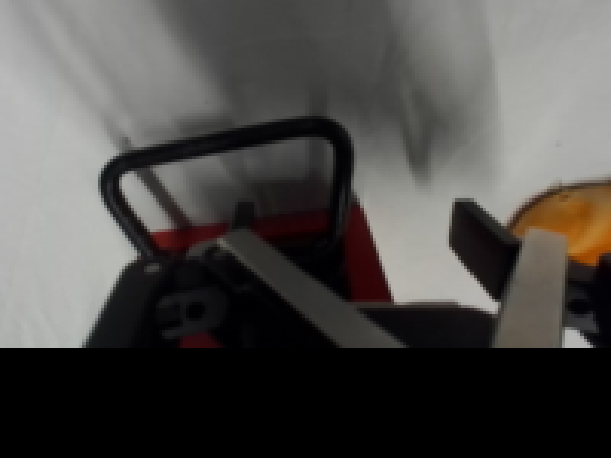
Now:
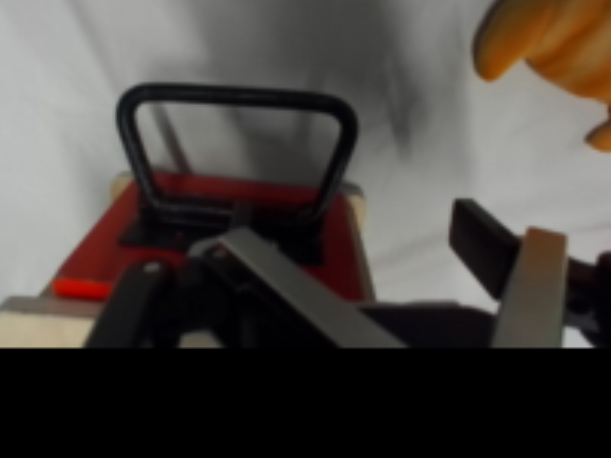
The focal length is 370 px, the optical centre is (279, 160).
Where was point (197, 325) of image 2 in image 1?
on the gripper
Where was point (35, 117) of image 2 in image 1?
hidden
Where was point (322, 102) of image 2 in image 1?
moved
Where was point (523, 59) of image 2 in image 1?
hidden
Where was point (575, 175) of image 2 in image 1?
hidden
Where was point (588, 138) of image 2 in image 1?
hidden
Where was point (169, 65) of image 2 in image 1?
hidden
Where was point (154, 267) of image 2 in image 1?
on the gripper
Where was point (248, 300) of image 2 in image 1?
on the gripper
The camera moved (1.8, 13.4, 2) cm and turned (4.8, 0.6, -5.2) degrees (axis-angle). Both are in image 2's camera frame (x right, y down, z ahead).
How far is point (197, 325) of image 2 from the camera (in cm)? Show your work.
In image 1: it moves with the camera, so can't triangulate
Depth by eye ≈ 10.6 cm
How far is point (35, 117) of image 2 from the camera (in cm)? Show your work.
In image 1: hidden, so can't triangulate
Depth by eye ≈ 20.6 cm
